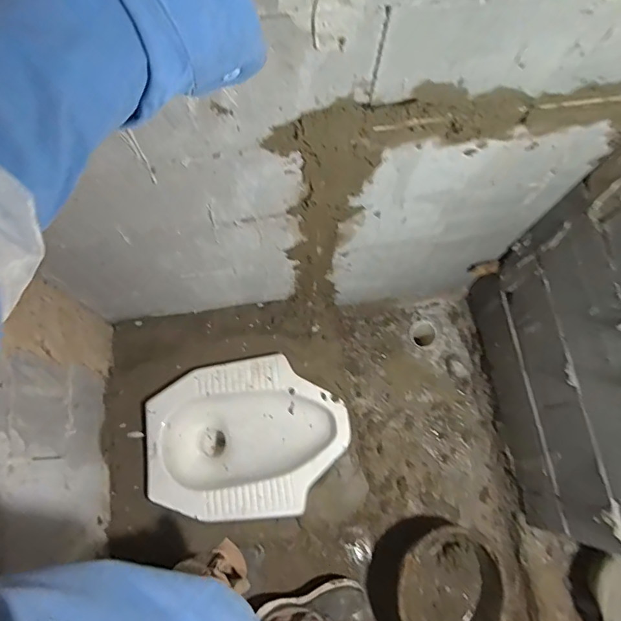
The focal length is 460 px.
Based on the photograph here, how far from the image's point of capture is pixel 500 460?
1.355 meters

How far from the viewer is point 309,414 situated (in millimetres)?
1168

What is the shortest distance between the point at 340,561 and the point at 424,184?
1.026m

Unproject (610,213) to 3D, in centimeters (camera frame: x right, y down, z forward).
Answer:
(53.0, -17.1, 80.6)

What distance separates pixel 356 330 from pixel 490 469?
22.71 inches

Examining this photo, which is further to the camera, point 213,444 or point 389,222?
point 213,444

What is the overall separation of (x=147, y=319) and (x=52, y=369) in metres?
0.367

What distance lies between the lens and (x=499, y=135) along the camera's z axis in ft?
2.262

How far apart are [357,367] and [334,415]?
1.094 ft

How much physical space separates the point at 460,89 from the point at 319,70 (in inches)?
7.71

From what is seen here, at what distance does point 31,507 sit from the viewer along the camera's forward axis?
0.761 meters

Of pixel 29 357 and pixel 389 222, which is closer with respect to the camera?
pixel 29 357

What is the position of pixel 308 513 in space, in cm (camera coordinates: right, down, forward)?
(-0.5, 48.7, 109.1)

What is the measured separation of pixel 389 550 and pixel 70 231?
1173 millimetres

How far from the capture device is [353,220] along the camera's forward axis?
879mm

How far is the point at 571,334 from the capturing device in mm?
955

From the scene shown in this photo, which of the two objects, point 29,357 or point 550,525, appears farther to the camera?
point 550,525

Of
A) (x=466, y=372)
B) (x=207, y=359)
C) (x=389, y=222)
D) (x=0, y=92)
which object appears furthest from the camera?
(x=466, y=372)

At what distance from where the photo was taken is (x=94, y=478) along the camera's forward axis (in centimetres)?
98.7

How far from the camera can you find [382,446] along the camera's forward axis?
1.388 meters

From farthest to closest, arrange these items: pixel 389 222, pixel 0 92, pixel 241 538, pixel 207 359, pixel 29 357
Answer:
pixel 207 359 → pixel 241 538 → pixel 389 222 → pixel 29 357 → pixel 0 92

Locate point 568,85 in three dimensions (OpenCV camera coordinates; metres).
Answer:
(0.348, -0.303, 0.613)

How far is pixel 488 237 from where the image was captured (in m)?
1.089
